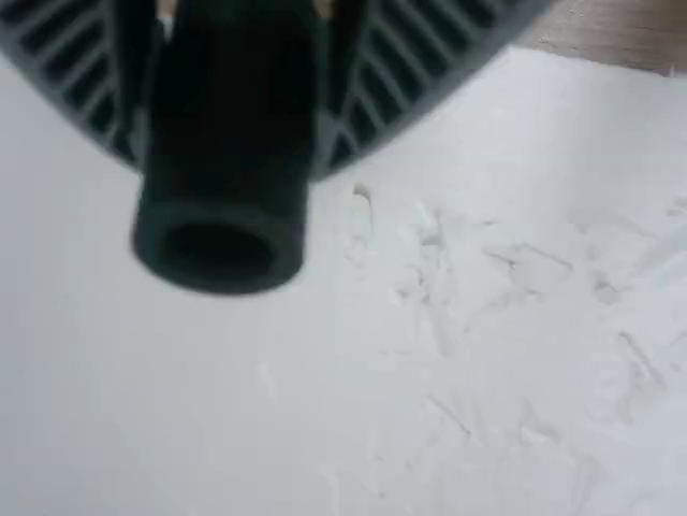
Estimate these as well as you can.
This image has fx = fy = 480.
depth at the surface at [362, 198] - 0.21 m
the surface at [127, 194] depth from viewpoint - 0.22 m
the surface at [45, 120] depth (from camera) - 0.21 m
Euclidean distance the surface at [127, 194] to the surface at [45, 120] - 0.05 m
